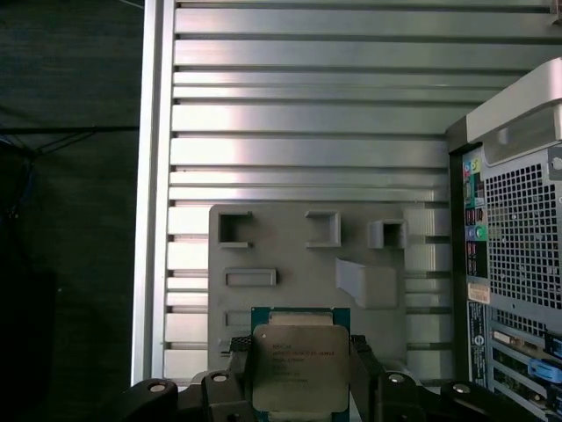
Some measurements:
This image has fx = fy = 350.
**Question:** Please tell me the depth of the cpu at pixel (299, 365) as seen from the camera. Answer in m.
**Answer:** About 0.152m

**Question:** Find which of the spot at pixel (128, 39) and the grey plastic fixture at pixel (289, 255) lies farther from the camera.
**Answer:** The spot at pixel (128, 39)

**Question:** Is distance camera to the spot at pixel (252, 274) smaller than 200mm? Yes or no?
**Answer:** No

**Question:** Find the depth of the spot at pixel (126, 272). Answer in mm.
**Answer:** About 1214mm

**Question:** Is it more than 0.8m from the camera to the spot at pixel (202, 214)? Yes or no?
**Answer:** No

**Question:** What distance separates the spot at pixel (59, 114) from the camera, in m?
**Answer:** About 1.272m

